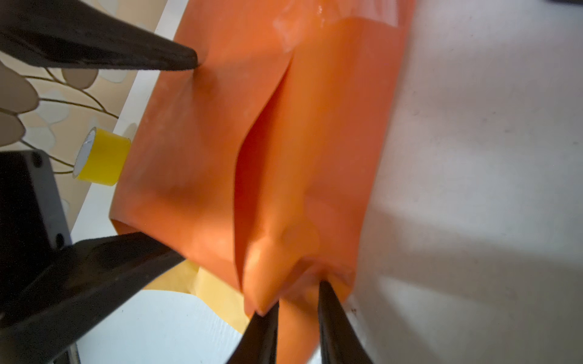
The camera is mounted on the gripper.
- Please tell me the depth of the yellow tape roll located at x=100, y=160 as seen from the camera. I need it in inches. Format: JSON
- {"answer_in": 13.2}
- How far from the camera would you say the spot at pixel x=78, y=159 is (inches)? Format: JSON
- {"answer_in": 14.3}
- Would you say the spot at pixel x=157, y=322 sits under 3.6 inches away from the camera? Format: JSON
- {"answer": false}
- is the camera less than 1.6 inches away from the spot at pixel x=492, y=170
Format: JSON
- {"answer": false}
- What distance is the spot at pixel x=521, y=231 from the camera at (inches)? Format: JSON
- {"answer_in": 3.1}
